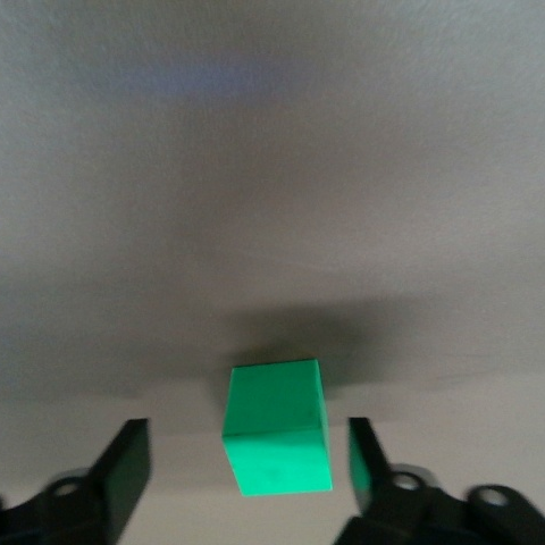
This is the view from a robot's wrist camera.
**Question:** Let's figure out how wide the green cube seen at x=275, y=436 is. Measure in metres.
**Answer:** Best guess: 0.037 metres.

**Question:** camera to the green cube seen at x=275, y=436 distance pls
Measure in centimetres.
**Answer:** Maybe 14.8 centimetres.

